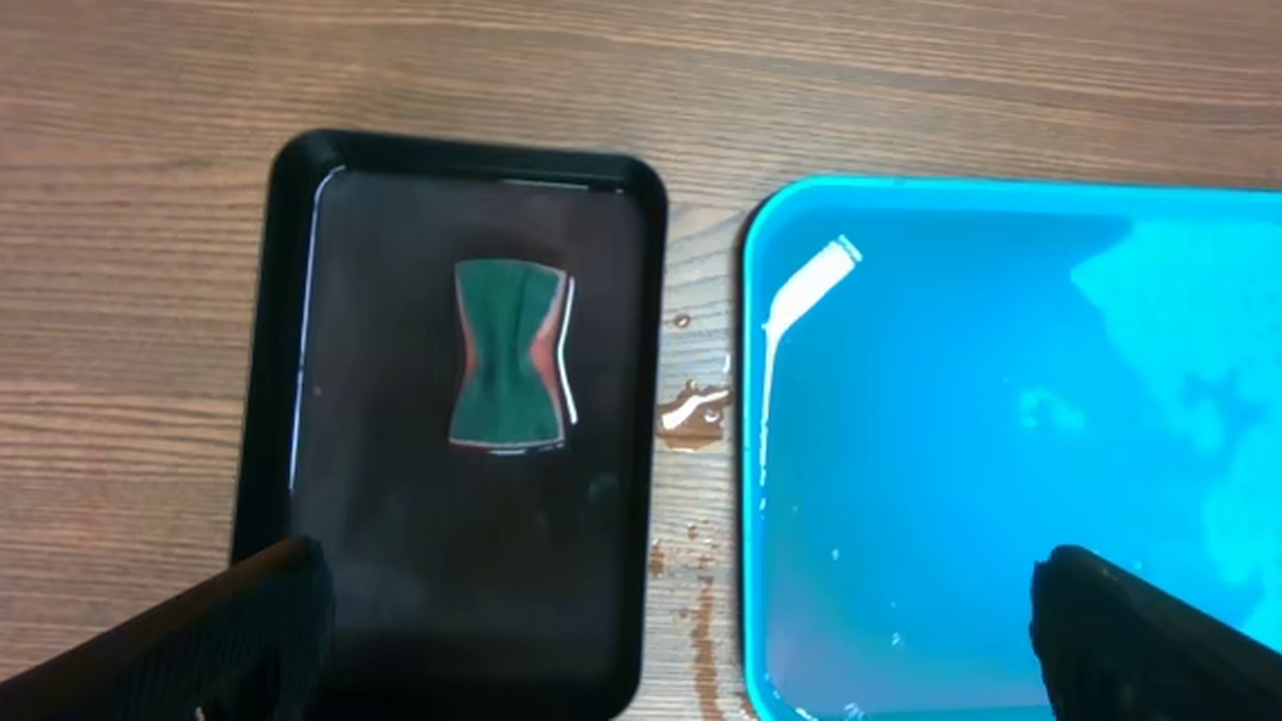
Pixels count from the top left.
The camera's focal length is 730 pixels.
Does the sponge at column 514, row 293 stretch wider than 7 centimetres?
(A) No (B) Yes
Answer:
A
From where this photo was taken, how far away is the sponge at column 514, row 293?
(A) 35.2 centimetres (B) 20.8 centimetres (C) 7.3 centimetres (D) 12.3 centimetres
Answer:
A
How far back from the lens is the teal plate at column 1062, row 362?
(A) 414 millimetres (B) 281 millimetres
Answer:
A
